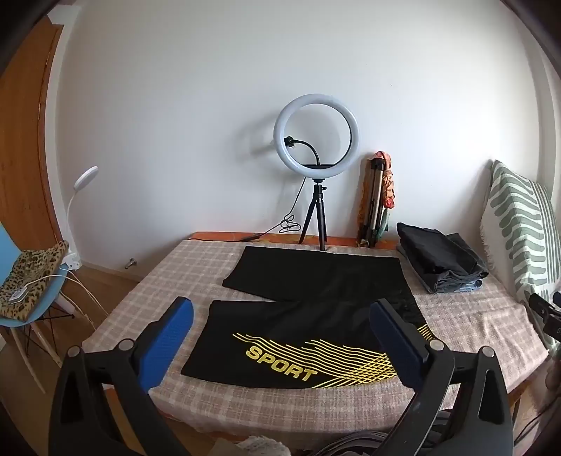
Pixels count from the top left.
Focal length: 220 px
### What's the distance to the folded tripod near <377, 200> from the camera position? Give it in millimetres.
approximately 712 millimetres

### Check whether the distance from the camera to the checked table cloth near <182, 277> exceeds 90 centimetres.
no

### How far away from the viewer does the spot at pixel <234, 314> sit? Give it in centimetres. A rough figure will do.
approximately 47 centimetres

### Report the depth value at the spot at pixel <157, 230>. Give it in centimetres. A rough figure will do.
approximately 98 centimetres

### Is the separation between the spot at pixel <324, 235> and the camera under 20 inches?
no

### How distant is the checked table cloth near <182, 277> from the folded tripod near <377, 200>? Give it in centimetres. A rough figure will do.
approximately 71 centimetres

